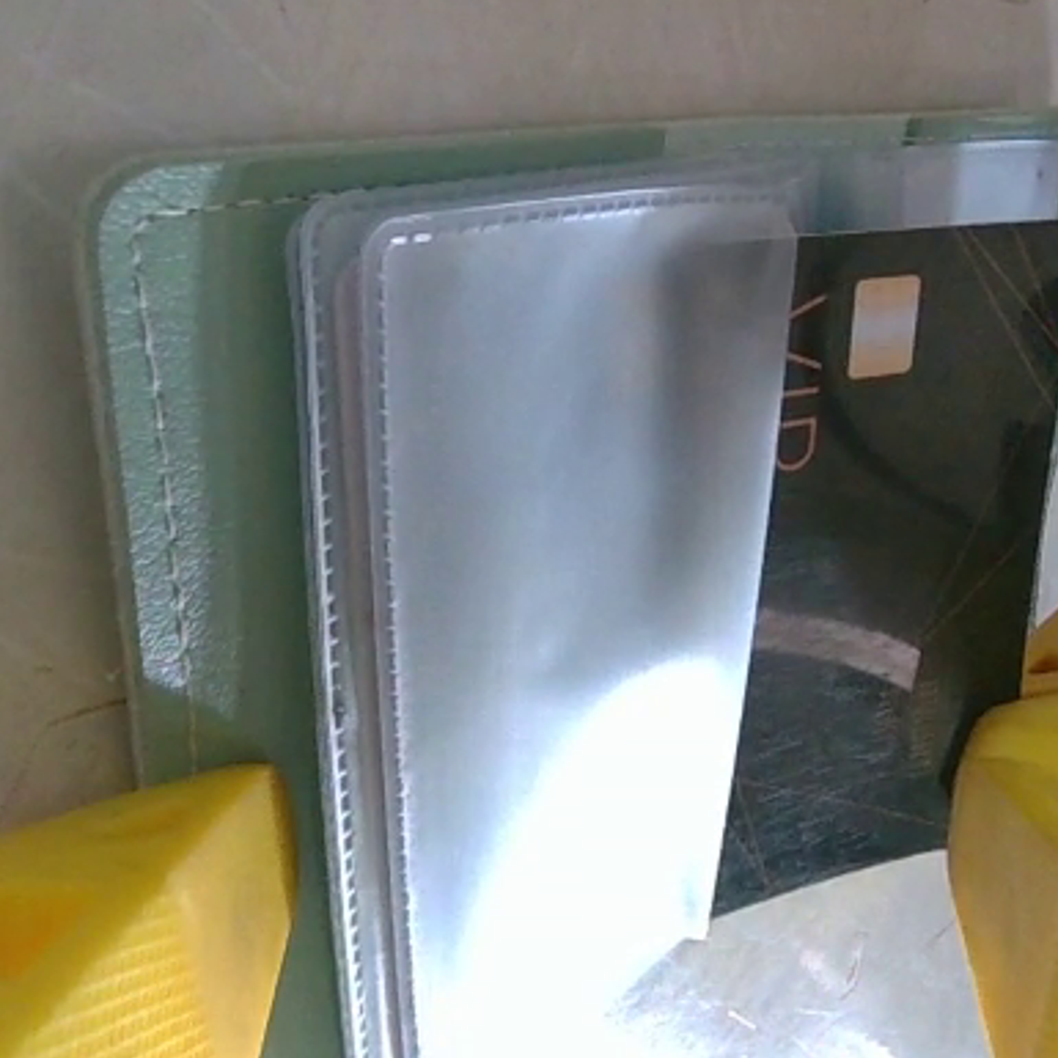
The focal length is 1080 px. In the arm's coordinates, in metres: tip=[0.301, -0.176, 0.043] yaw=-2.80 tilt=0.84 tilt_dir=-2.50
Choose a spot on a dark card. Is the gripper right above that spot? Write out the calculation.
Dark card: pixel (930, 333)
Where the gripper would land: (520, 766)
Gap right in the image ~ 0.052 m
Gap up in the image ~ 0.036 m
Image right, in the arm's axes = (cos(yaw), sin(yaw)) = (cos(-2.80), sin(-2.80)) = (-0.942, -0.335)
Image up, in the arm's axes = (-sin(yaw), cos(yaw)) = (0.335, -0.942)
Move = gap right * image right + gap up * image up = 0.052 * (-0.942, -0.335) + 0.036 * (0.335, -0.942) = (-0.037, -0.051) m
Target = tip + move = (0.301, -0.176) + (-0.037, -0.051) = (0.264, -0.227) m
Length of the move = sqrt((-0.037)**2 + (-0.051)**2) = 0.063 m
Lined up (within 0.02 m)? 0.063 >= 0.02, so no
